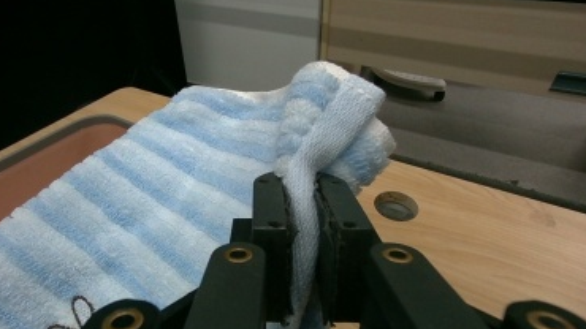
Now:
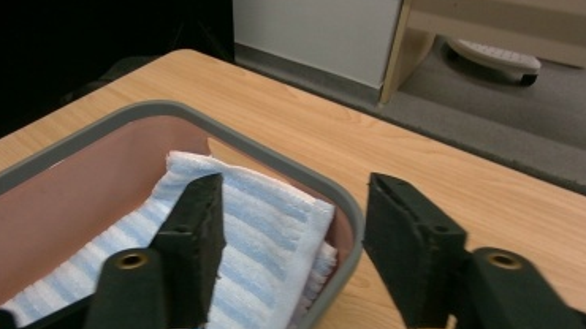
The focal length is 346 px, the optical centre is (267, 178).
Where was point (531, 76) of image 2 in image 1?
[440, 93]
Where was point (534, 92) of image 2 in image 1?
[444, 106]
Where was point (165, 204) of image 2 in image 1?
[107, 180]
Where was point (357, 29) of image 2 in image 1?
[288, 64]
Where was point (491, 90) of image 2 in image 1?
[410, 107]
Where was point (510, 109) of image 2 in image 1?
[425, 121]
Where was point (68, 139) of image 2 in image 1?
[42, 139]
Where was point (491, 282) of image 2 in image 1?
on the gripper
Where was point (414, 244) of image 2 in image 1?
on the gripper
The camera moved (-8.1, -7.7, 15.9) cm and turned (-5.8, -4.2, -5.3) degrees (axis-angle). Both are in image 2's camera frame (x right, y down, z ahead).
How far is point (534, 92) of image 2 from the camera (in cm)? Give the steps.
Same point in image 1: (444, 106)
Lens distortion: small
With the camera's turn undone = (444, 106) rotated by (5.8, 4.2, 5.3) degrees = (490, 84)
Shift in x = 490 - 534 = -44 px
Pixels from centre = 490 - 267 = 223 px
Depth = (focal length · move right - pixels from centre · move ahead) / shift = (346 · (-8.1) - 223 · 15.9) / (-44) = (-2802.6 - 3545.7) / (-44) = -6348.3 / (-44) = 144.3 cm
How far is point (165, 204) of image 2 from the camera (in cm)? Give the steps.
Same point in image 1: (107, 180)
Lens distortion: small
With the camera's turn undone = (107, 180) rotated by (5.8, 4.2, 5.3) degrees = (138, 132)
Shift in y = 132 - 204 = -72 px
Pixels from centre = 132 - 178 = -46 px
Depth = (focal length · move down - pixels from centre · move ahead) / shift = (346 · (-7.7) - (-46) · 15.9) / (-72) = (-2664.2 - (-731.4)) / (-72) = -1932.8 / (-72) = 26.8 cm
